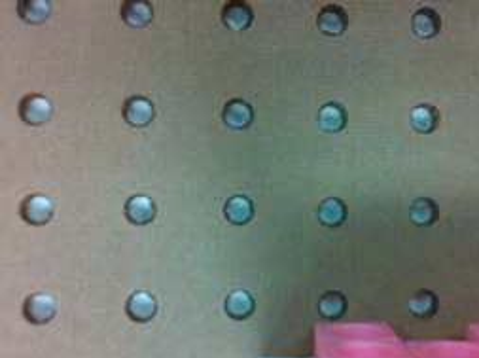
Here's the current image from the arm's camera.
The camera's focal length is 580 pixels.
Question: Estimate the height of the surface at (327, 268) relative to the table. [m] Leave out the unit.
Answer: 0.000

